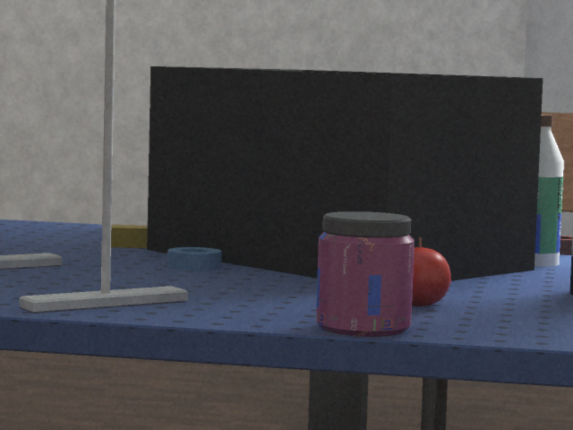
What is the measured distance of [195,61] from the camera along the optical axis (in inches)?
213.96

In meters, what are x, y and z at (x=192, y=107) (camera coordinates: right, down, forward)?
(-0.108, -0.124, 1.779)

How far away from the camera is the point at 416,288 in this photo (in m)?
1.452

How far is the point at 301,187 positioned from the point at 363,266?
0.376m

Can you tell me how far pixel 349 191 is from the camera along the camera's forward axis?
1.611 meters

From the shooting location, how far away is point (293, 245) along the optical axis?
1674 mm

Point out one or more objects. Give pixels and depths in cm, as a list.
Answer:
- jar (365, 274): 129.6 cm

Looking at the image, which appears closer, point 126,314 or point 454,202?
point 126,314

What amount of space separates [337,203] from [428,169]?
101 mm

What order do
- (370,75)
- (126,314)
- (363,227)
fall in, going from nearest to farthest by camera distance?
(363,227) → (126,314) → (370,75)

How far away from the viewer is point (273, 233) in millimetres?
1695

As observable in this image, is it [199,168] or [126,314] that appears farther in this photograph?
[199,168]

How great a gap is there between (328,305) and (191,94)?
1.751ft

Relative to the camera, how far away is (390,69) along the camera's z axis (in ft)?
19.487

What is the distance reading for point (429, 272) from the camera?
145.1 centimetres

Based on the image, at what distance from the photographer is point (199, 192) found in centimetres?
177.8

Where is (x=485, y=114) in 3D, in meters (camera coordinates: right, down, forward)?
(0.217, -0.110, 1.677)

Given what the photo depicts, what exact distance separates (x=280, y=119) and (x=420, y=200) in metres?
0.184
